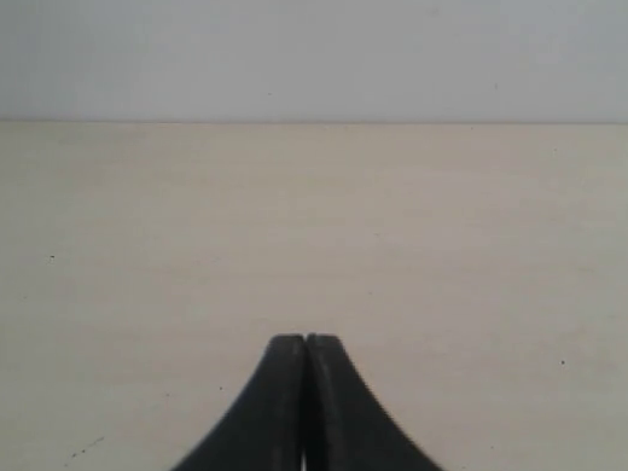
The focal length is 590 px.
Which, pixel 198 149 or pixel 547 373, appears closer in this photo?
pixel 547 373

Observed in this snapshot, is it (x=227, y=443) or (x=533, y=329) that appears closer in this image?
(x=227, y=443)

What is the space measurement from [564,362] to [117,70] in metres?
0.523

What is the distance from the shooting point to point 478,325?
40.5 cm

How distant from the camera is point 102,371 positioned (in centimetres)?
36.6

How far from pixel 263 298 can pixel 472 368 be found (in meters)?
0.148

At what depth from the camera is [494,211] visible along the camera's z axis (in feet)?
1.718

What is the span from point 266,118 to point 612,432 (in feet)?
1.549

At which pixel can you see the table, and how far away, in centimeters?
(102,259), 46.0 centimeters

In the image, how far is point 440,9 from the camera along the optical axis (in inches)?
23.60

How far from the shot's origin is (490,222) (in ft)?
1.670

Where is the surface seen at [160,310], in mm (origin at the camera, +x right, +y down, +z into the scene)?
(-106, 52, 411)

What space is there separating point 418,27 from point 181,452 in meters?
0.474

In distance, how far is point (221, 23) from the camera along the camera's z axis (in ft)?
2.000

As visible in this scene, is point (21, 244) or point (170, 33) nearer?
point (21, 244)

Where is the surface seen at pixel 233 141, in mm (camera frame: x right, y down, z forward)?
(-86, -101, 634)

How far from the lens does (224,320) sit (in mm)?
404

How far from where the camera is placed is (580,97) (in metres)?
0.660
